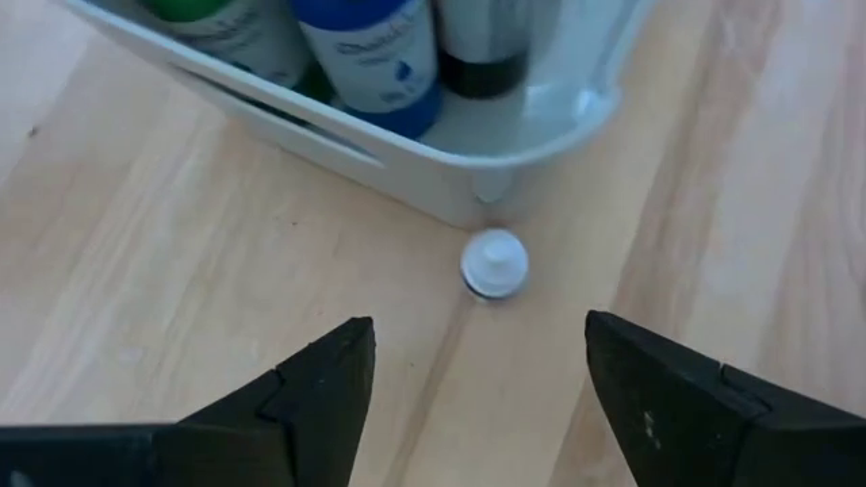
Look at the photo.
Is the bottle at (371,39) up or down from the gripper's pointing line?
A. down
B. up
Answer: B
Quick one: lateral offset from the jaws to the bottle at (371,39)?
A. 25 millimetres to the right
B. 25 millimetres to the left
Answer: B
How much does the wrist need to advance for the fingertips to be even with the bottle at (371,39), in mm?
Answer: 17 millimetres
